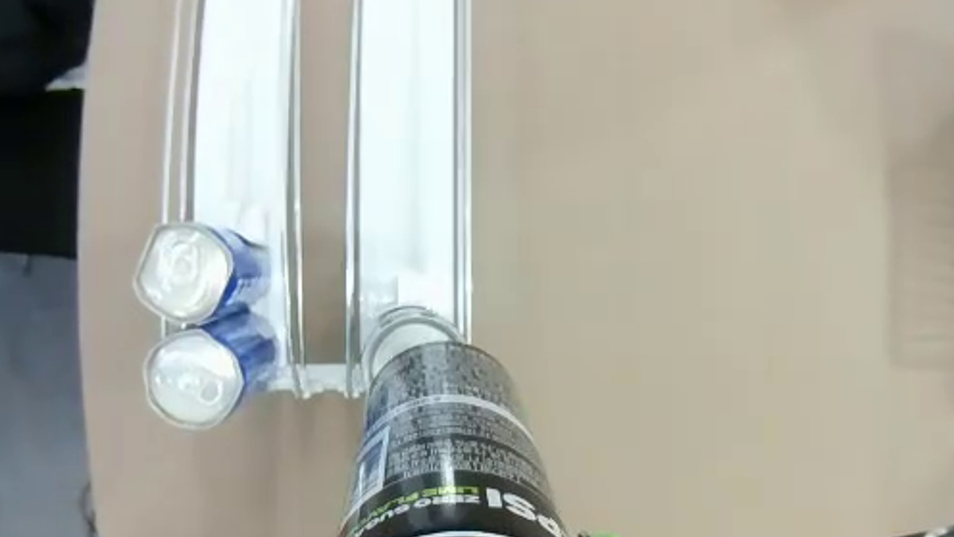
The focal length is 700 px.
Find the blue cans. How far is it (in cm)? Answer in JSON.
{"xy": [204, 378], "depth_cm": 34.3}
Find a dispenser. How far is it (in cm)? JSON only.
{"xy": [406, 164], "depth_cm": 47.0}
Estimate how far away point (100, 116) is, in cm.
45.6
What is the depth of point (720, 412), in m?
0.51
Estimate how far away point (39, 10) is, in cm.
72.8
